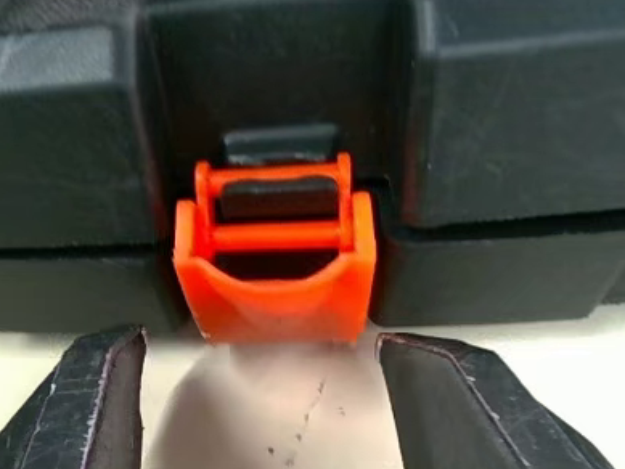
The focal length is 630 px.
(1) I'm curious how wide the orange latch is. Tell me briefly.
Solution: Best guess: 26 millimetres.
